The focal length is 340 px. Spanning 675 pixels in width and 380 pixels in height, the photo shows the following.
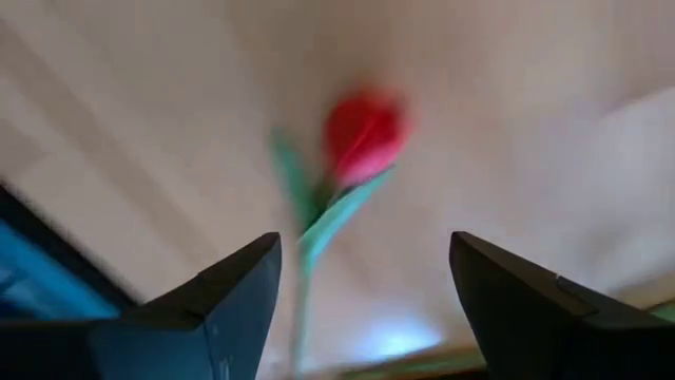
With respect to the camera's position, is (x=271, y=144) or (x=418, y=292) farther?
(x=418, y=292)

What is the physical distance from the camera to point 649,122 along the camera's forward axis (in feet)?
0.484

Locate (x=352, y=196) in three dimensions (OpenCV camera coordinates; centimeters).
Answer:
(0.9, 0.5, 18.5)

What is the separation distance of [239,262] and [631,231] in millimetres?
203

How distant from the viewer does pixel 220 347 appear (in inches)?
2.45

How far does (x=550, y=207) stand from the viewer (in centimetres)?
17.5

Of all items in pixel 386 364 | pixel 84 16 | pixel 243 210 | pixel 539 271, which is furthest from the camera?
pixel 386 364

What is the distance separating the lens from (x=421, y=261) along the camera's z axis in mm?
204

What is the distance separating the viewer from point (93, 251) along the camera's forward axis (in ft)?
0.770

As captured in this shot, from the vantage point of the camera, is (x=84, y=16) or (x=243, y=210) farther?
(x=243, y=210)

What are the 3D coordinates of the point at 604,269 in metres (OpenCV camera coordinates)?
(0.153, 0.046, 0.192)

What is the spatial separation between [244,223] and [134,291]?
123mm

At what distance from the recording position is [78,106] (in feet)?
0.571

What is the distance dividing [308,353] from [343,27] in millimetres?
235

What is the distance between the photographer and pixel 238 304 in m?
0.069

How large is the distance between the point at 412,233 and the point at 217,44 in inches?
5.43

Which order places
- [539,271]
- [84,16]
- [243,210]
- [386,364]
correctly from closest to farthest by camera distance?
[539,271] < [84,16] < [243,210] < [386,364]

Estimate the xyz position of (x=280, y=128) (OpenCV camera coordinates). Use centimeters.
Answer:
(-2.7, -2.9, 16.8)

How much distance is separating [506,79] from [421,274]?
12.1 cm

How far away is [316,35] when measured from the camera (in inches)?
5.66

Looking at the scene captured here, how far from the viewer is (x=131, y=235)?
0.729ft

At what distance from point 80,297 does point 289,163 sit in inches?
7.64

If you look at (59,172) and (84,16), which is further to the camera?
(59,172)
